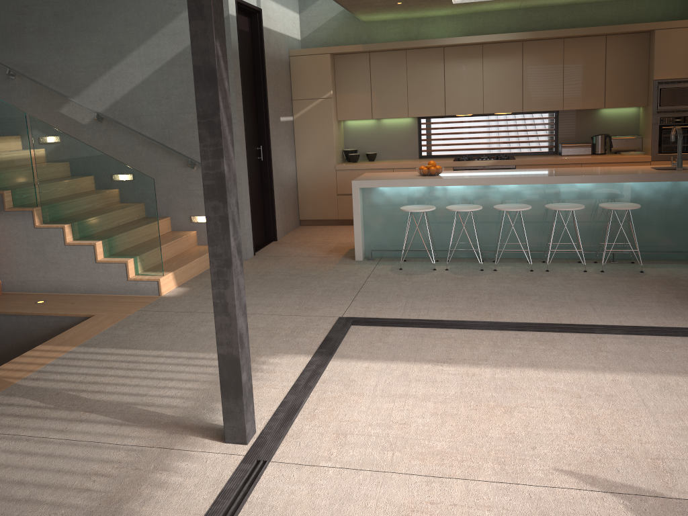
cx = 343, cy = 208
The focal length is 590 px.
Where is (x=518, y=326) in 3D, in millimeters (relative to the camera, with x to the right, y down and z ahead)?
(1295, 882, 4410)

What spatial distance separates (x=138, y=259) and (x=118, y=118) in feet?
6.95

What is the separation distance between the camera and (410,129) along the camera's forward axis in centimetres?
891

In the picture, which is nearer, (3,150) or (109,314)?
(109,314)

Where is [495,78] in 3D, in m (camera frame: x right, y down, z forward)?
(2.08, -1.77, 8.16)

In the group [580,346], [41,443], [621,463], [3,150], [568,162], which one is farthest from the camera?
[568,162]

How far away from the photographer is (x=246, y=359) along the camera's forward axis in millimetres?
2996

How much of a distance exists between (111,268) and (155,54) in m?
2.56

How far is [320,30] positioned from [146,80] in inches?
122

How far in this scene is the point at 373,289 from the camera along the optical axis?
5519 millimetres

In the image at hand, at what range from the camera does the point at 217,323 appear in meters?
2.92

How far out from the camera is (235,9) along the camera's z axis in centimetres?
667

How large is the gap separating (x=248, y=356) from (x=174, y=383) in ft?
3.24

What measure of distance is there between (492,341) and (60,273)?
4207mm

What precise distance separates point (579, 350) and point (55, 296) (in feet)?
15.6

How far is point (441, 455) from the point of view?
2.86 m

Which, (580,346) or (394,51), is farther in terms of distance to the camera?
(394,51)

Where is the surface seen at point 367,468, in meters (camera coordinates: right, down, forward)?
(0.11, 1.22, 2.78)

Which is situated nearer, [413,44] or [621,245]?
[621,245]

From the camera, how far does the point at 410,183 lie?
6364mm

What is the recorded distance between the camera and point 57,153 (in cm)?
575

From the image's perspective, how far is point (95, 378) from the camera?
388 centimetres

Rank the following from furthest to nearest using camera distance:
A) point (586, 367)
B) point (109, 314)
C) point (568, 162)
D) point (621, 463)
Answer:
point (568, 162) > point (109, 314) > point (586, 367) > point (621, 463)
